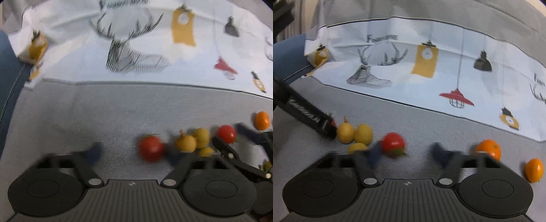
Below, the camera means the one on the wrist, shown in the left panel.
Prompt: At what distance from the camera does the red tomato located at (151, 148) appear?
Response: The red tomato located at (151, 148) has a depth from the camera of 0.143m.

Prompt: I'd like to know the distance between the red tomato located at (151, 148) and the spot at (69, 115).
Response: A string stretched from the red tomato located at (151, 148) to the spot at (69, 115) would measure 0.132m.

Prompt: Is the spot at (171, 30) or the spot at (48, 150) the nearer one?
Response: Between the spot at (48, 150) and the spot at (171, 30), the nearer to the camera turns out to be the spot at (48, 150).

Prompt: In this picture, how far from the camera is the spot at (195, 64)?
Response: The spot at (195, 64) sits 0.230m from the camera.

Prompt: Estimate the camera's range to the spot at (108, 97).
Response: The depth at the spot at (108, 97) is 0.197m.

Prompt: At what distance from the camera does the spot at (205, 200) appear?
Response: The camera sees the spot at (205, 200) at a depth of 0.041m.

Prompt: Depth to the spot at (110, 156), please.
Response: From where the picture was taken, the spot at (110, 156) is about 0.157m away.

